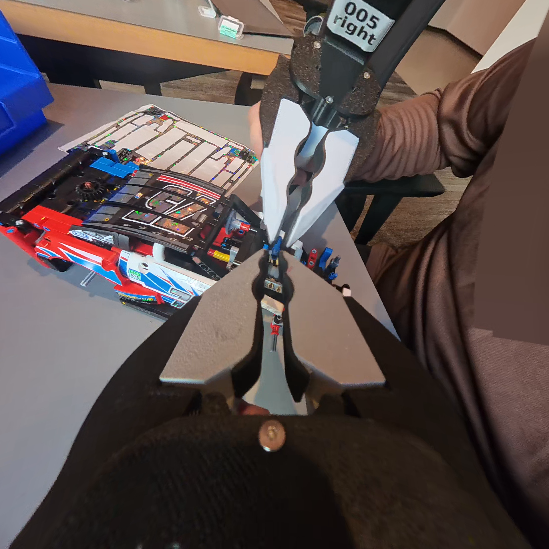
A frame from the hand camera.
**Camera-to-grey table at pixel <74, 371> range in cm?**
17.1 cm

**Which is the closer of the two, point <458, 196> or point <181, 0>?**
Point <181, 0>

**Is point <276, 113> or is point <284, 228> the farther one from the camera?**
Point <284, 228>

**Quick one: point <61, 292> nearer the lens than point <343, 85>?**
No

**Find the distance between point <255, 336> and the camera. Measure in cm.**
7.7 cm

